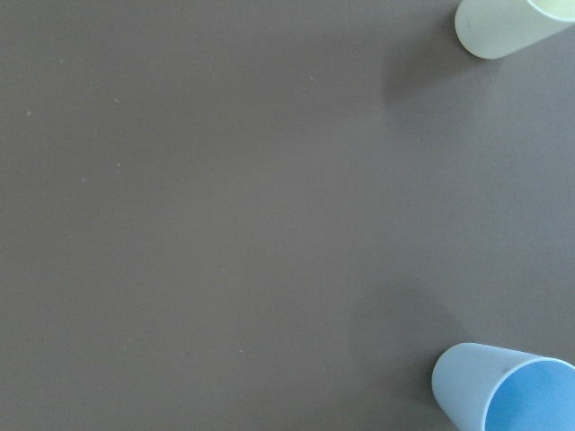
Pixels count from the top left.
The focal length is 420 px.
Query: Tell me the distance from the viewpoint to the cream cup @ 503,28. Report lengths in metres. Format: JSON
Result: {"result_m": 0.292}
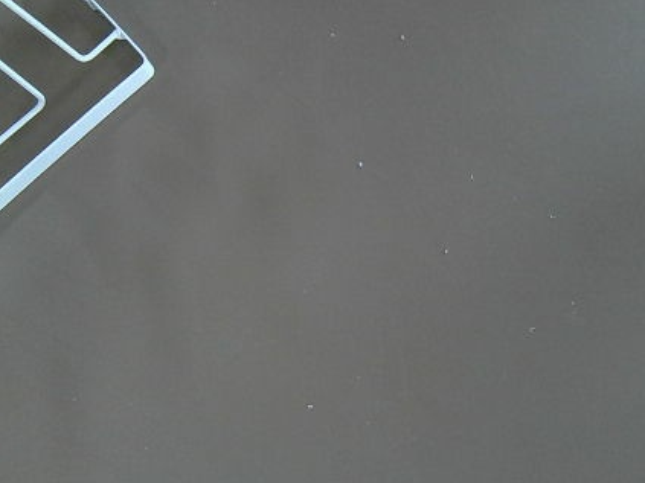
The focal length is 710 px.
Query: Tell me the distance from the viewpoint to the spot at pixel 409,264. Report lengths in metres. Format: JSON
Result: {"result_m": 0.373}
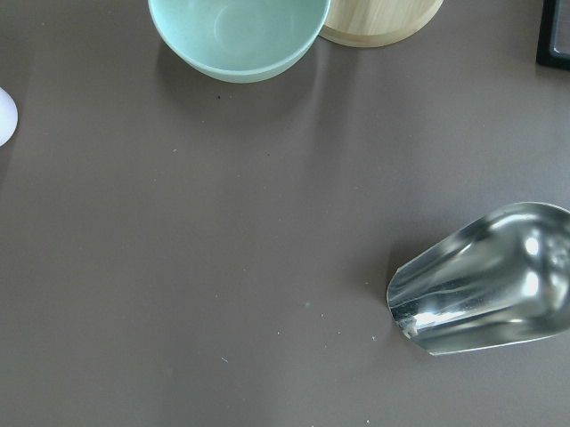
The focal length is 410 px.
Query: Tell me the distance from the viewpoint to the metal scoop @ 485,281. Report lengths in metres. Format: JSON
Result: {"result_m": 0.313}
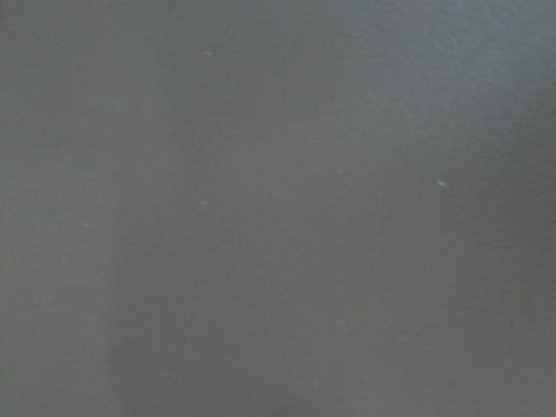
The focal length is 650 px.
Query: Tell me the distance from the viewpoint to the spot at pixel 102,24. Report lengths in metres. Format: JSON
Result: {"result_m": 0.234}
